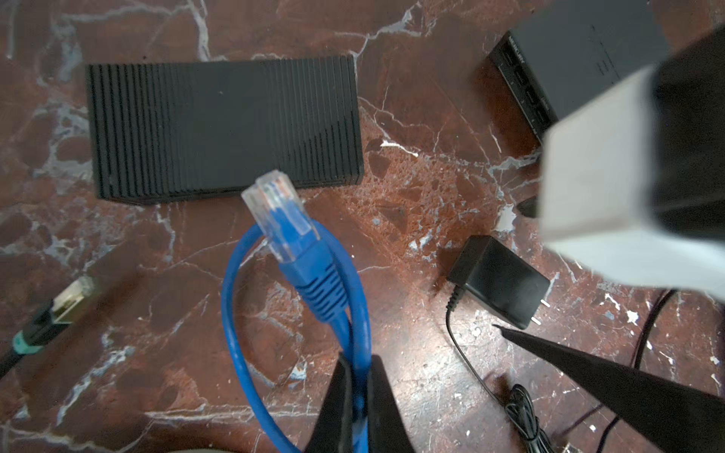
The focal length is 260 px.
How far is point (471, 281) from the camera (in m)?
0.15
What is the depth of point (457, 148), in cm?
18.2
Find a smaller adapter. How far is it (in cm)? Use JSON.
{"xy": [489, 272], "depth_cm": 15.6}
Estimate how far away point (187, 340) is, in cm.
15.8
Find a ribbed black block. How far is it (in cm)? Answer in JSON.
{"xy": [195, 128], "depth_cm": 13.7}
